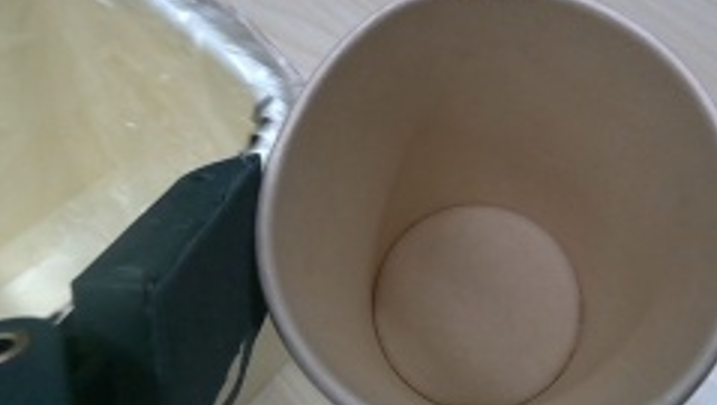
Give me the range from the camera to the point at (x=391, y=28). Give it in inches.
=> 4 inches
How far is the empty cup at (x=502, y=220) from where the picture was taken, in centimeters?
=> 17 centimeters
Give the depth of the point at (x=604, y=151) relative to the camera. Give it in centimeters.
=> 12 centimeters
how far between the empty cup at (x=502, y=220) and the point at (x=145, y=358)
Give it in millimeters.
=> 114 millimeters
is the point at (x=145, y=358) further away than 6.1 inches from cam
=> nope
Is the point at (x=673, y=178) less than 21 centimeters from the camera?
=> yep
